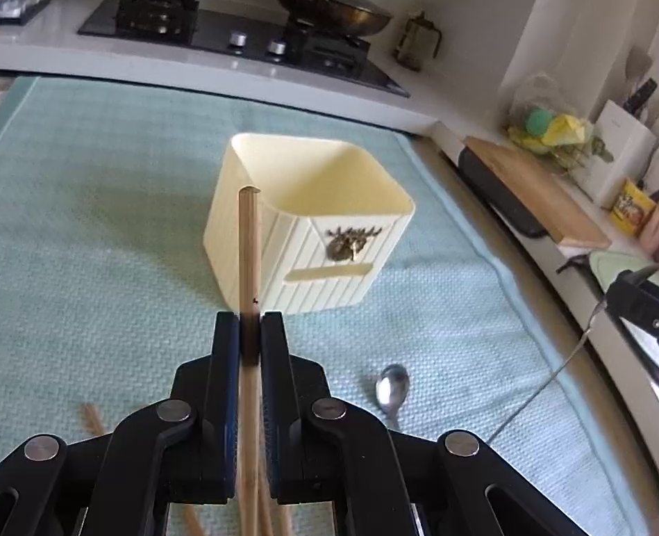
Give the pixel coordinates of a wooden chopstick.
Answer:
(249,256)

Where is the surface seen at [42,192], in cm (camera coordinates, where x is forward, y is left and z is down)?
(39.1, 31.4, -7.8)

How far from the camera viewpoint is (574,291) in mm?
593

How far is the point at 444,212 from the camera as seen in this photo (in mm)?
705

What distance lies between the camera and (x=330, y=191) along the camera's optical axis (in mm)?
470

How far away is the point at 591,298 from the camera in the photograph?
0.562 m

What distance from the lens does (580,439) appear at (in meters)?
0.433

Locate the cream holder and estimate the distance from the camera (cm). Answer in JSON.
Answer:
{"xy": [303, 242], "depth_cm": 34.3}

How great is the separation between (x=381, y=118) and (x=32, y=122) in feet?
2.180

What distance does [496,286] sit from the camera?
597 mm

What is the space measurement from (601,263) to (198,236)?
0.638 metres

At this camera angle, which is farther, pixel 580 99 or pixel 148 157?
pixel 580 99

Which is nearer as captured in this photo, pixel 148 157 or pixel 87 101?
pixel 148 157

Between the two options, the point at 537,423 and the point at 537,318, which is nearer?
the point at 537,423

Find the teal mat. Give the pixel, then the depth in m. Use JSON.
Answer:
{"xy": [41, 256], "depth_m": 0.335}

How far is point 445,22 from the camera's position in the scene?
3.832ft

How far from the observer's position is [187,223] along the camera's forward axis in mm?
452

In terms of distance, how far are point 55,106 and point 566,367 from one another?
0.834 metres

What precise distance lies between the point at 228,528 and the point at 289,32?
1082mm

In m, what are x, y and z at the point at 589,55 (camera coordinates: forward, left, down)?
(0.898, -0.733, -0.522)
